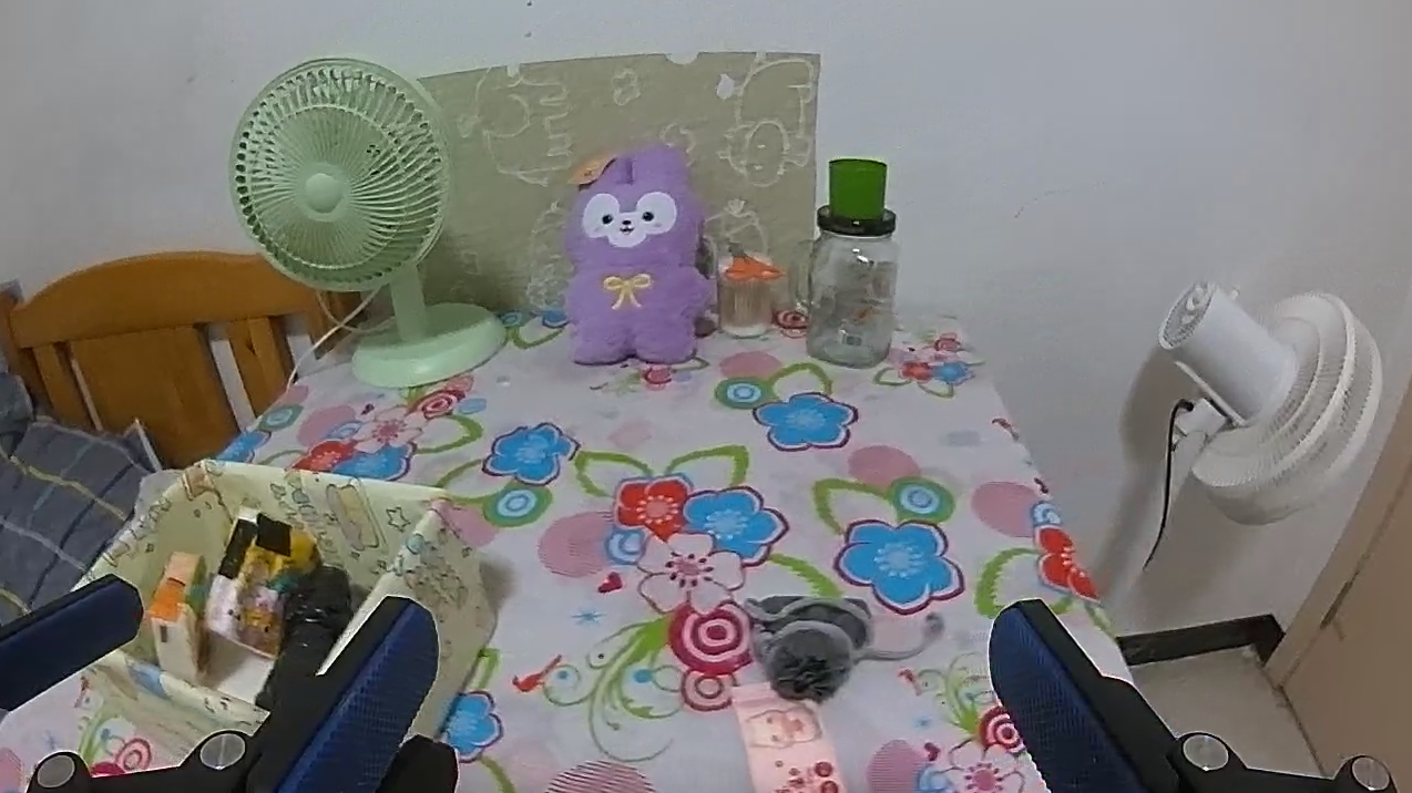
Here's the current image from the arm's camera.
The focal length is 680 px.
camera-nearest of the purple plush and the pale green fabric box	the pale green fabric box
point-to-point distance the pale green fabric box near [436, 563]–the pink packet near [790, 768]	18.9cm
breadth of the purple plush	12.7cm
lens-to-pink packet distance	27.7cm
